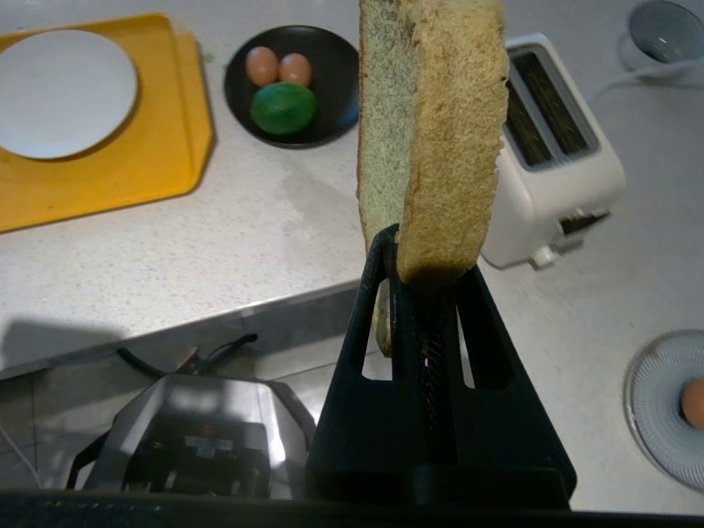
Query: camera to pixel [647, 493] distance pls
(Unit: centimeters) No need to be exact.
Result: about 52 cm
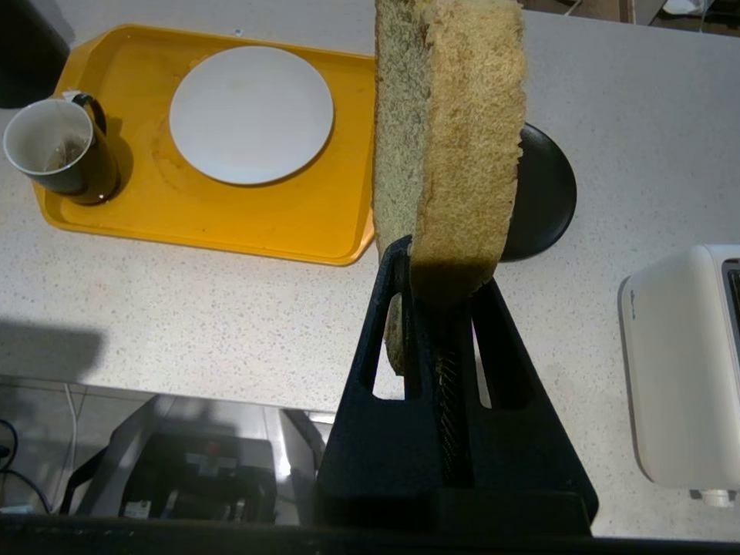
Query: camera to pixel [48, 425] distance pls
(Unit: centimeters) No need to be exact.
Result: about 134 cm
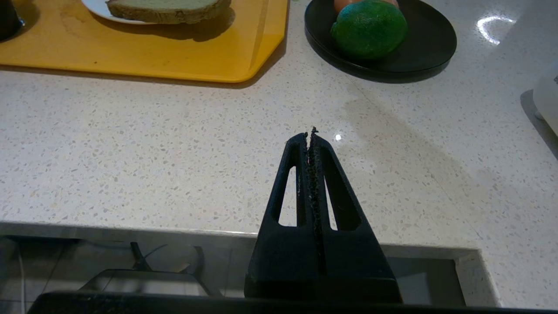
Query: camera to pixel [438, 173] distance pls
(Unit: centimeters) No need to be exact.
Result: about 27 cm
